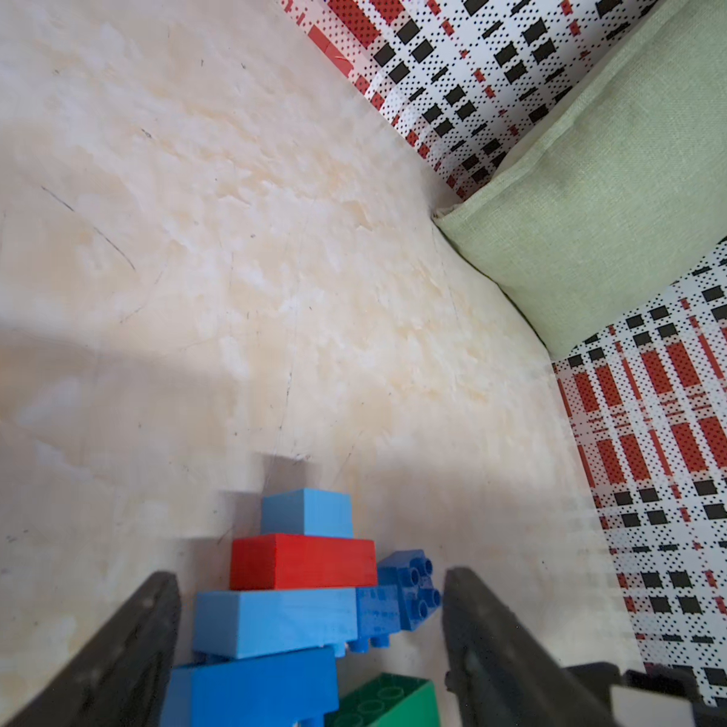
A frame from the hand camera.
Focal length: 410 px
**Robot, how far forward along the gripper's pointing direction is the light blue block near column 305, row 511 from your fingertips?
1) 1.8 in
2) 2.8 in**
2

**does the gripper need to shift left to line up with the small blue brick near column 378, row 601
1) No
2) Yes**
1

**For the hand to aim right at the small blue brick near column 378, row 601, up or down according to its camera?
1) up
2) down**
2

**Tell me whether the jaws would still fall short of the small blue brick near column 378, row 601 once pushed 2 in along their axis.
1) No
2) Yes**
2

